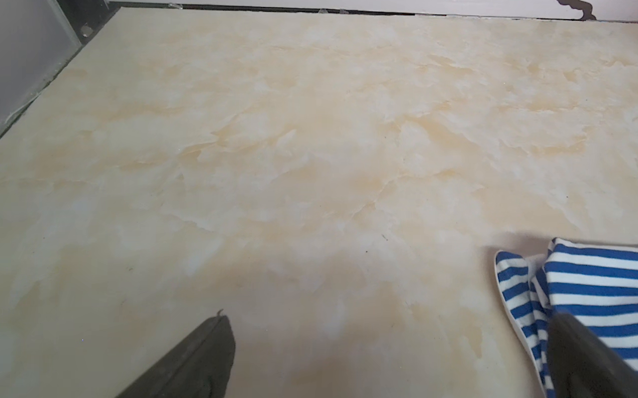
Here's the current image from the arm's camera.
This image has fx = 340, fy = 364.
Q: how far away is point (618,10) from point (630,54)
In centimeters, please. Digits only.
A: 13.1
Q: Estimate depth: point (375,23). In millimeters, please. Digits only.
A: 376
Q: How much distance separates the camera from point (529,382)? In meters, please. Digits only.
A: 0.162
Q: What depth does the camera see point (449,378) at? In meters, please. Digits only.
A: 0.167
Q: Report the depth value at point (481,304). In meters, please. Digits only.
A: 0.185
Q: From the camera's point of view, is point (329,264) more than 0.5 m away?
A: no
